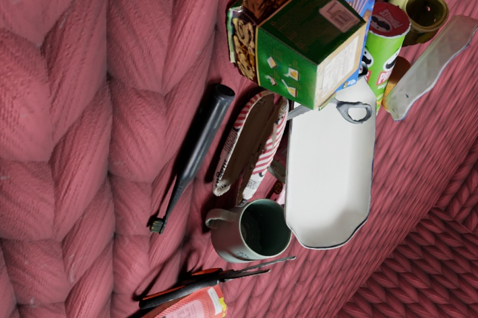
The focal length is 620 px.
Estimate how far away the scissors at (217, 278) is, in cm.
86.8
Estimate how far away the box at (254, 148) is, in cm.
78.4
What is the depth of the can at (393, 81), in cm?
115.0
